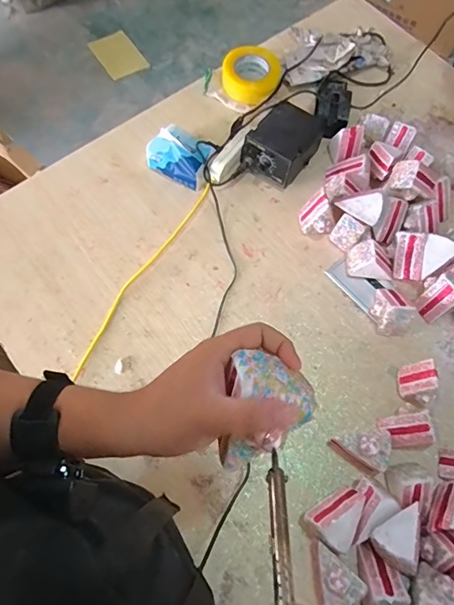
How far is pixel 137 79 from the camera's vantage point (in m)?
1.97

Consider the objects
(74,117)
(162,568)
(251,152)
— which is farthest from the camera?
(74,117)

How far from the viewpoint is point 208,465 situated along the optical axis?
727 millimetres

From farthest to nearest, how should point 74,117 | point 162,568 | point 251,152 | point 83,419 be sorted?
point 74,117 → point 251,152 → point 162,568 → point 83,419

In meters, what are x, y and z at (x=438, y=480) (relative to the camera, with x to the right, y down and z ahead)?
(0.351, 0.296, 0.731)

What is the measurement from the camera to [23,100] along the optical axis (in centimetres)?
180.8

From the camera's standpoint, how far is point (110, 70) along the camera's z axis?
1929 mm

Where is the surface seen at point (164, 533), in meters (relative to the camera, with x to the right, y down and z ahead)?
(-0.056, 0.210, 0.398)

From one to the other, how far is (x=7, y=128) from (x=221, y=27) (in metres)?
1.09

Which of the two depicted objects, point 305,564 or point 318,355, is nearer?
point 305,564

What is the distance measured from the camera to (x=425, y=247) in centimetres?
81.2

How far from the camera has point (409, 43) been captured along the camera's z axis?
41.63 inches

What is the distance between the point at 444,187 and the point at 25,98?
1.69m

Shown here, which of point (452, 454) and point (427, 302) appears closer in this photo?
point (452, 454)

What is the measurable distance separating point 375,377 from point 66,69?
1.84 m

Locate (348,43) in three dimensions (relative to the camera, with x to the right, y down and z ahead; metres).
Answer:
(0.278, -0.594, 1.006)

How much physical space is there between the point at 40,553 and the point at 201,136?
88.6 centimetres

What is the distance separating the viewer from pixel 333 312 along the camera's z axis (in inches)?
32.66

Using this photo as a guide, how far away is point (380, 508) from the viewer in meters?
0.66

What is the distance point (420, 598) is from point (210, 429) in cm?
52.8

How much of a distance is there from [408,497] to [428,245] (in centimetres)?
43.7

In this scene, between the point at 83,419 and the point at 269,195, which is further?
the point at 269,195

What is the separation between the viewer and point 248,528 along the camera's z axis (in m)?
0.70
